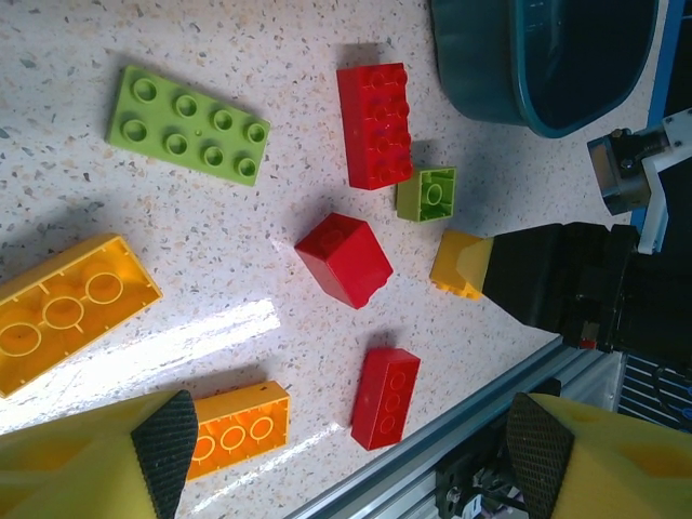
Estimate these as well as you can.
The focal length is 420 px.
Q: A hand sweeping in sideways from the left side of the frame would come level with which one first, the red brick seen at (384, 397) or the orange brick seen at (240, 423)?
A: the orange brick
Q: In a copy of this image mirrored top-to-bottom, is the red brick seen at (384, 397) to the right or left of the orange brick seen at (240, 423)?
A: right
